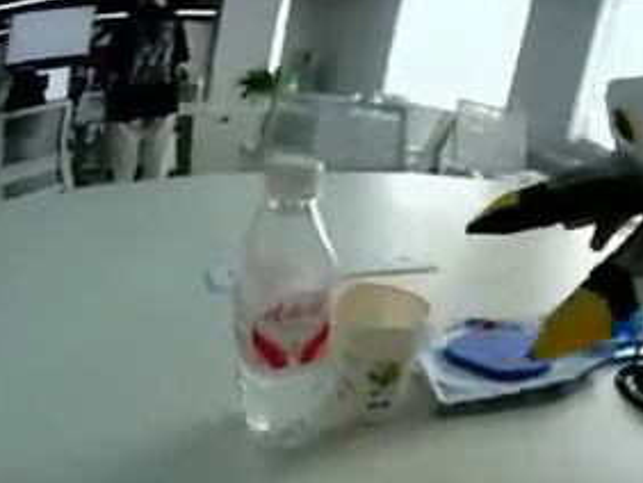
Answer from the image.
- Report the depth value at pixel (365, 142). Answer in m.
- Roughly 2.252 meters from the viewpoint.
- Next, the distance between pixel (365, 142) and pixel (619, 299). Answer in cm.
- It comes to 210.0 centimeters.
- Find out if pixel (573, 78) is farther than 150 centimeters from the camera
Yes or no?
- Yes.
